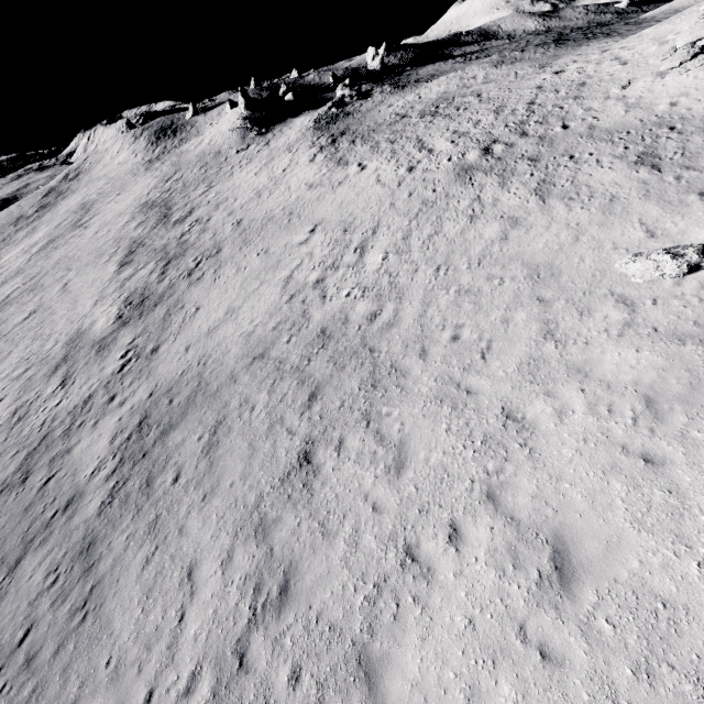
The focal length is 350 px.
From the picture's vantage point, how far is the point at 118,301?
23.6 m

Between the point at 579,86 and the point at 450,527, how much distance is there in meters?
26.7

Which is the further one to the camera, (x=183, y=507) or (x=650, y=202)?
(x=650, y=202)

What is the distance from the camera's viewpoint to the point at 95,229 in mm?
40406

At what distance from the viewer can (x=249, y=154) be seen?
41625mm

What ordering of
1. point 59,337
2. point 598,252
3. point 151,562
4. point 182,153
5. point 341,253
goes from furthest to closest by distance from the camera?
point 182,153, point 59,337, point 341,253, point 598,252, point 151,562

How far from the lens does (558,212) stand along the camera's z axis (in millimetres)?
14109

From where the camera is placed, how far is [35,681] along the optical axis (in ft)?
27.2

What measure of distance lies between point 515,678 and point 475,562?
69.1 inches

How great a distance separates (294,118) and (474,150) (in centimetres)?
3554

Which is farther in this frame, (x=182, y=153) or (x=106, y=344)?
(x=182, y=153)

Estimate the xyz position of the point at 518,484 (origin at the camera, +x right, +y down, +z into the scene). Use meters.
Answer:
(3.72, 2.96, 7.85)

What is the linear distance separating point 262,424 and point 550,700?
9739 mm

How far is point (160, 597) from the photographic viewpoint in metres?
8.96

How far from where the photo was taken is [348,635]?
23.3ft

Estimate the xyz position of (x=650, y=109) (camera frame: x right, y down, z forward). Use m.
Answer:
(13.73, -11.15, 16.19)

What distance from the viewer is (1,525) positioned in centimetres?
1230

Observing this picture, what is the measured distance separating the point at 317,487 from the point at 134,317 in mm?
17689

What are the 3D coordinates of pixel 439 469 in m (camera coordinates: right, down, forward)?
(2.21, 2.96, 8.91)

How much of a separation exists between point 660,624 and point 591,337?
21.7 ft

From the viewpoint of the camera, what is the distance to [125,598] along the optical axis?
9.20 meters

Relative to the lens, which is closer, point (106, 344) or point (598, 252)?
point (598, 252)

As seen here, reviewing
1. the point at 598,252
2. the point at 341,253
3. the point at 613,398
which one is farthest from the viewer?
the point at 341,253
